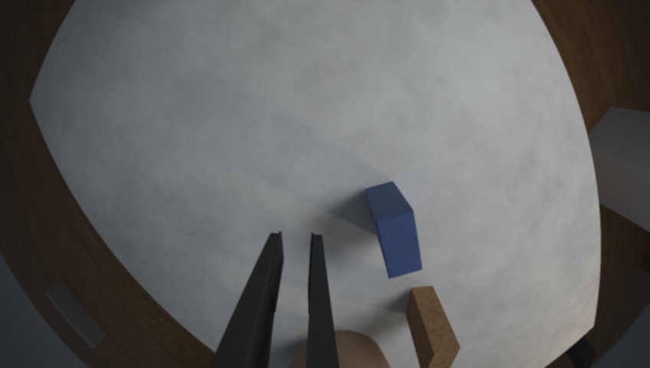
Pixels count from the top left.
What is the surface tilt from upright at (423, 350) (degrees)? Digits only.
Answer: 0
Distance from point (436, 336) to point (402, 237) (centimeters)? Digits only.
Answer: 12.9
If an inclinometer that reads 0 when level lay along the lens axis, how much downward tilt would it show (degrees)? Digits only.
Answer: 73
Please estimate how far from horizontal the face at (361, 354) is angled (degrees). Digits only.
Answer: 79
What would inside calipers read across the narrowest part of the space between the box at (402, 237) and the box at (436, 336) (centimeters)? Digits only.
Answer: 8.8
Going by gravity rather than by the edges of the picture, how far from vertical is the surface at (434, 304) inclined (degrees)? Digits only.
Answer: 0
